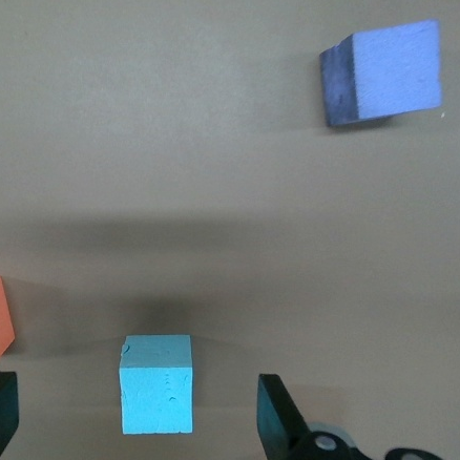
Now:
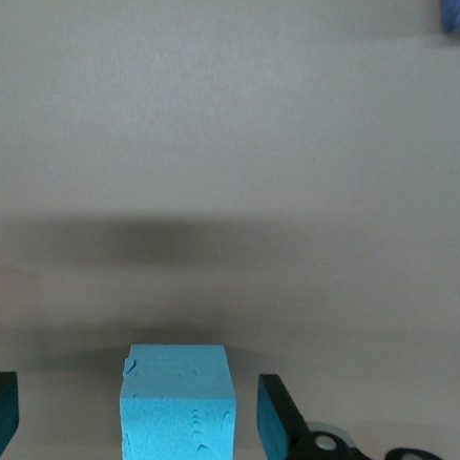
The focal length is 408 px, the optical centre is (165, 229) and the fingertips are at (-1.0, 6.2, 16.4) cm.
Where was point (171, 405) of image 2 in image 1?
[151, 372]
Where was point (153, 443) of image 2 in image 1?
[141, 396]
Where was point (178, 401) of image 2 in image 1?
[155, 369]
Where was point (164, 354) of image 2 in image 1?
[148, 341]
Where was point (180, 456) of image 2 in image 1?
[158, 404]
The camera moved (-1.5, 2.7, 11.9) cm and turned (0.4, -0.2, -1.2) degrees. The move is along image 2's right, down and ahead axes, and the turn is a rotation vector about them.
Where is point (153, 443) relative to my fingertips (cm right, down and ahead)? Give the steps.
In image 1: (141, 396)
Lens distortion: small
With the camera's turn undone = (141, 396) rotated by (-0.4, 0.2, 1.2) degrees = (139, 399)
Shift in y = 399 − 443 = -44 px
Pixels from centre = 399 − 229 = 170 px
Depth = (focal length × move down − pixels from centre × move ahead) ÷ shift = (408 × 2.7 − 170 × 11.9) ÷ (-44) = (1101.6 − 2023) ÷ (-44) = -921.4 ÷ (-44) = 20.9 cm
Right of the camera = (x − centre x) × depth ÷ focal length = (153 − 165) × 20.9 ÷ 408 = -0.6 cm
Down from the camera = (y − centre y) × depth ÷ focal length = (443 − 229) × 20.9 ÷ 408 = 11.0 cm
Offset = (right, down, depth) − fingertips = (-0.6, 11.0, 20.9) − (-1.0, 6.2, 16.4) = (0.4, 4.8, 4.5) cm
Between the fingers? no
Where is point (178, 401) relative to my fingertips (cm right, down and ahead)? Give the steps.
In image 1: (155, 369)
Lens distortion: small
With the camera's turn undone = (155, 369) rotated by (-0.4, 0.2, 1.2) degrees = (153, 372)
Shift in y = 372 − 401 = -29 px
Pixels from centre = 372 − 229 = 143 px
Depth = (focal length × move down − pixels from centre × move ahead) ÷ shift = (408 × 2.7 − 143 × 11.9) ÷ (-29) = (1101.6 − 1701.7) ÷ (-29) = -600.1 ÷ (-29) = 20.7 cm
Right of the camera = (x − centre x) × depth ÷ focal length = (178 − 165) × 20.7 ÷ 408 = 0.7 cm
Down from the camera = (y − centre y) × depth ÷ focal length = (401 − 229) × 20.7 ÷ 408 = 8.7 cm
Offset = (right, down, depth) − fingertips = (0.7, 8.7, 20.7) − (-1.0, 6.2, 16.4) = (1.7, 2.5, 4.3) cm
Between the fingers? no
